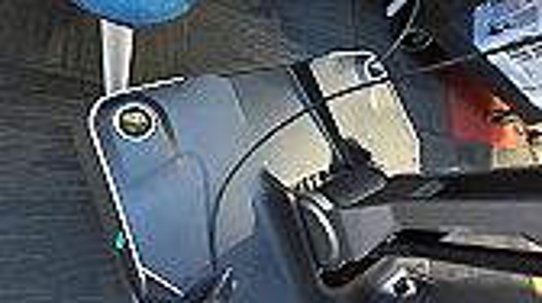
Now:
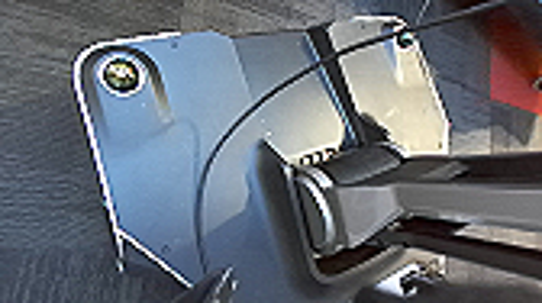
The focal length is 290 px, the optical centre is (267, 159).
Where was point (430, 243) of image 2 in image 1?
[424, 251]
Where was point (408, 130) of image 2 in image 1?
[385, 149]
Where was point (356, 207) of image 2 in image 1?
[358, 226]
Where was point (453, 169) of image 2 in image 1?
[434, 186]
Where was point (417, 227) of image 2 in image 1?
[410, 238]
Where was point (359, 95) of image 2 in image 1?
[343, 121]
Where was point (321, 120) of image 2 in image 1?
[310, 146]
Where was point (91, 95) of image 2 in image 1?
[107, 140]
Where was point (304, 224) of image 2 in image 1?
[309, 242]
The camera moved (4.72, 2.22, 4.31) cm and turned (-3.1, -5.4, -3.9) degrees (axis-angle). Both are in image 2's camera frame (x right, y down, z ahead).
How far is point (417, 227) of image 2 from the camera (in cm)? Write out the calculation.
Match in image 1: (410, 238)
Lens distortion: small
Corrected for the turn = (410, 238) rotated by (3.1, 5.4, 3.9) degrees = (438, 236)
Disparity in x = 438 - 417 = 21 px
Pixels from centre = 438 - 267 = 171 px
Depth = (focal length * move right - pixels from centre * move ahead) / disparity = (290 * 4.72 - 171 * 4.31) / 21 = (1368.8 - 737.01) / 21 = 631.79 / 21 = 30.1 cm
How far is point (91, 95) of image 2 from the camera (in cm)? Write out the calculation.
Match in image 1: (107, 140)
Lens distortion: small
Corrected for the turn = (107, 140) rotated by (3.1, 5.4, 3.9) degrees = (142, 116)
Disparity in x = 142 - 91 = 51 px
Pixels from centre = 142 - 267 = -125 px
Depth = (focal length * move right - pixels from centre * move ahead) / disparity = (290 * 4.72 - (-125) * 4.31) / 51 = (1368.8 - (-538.75)) / 51 = 1907.55 / 51 = 37.4 cm
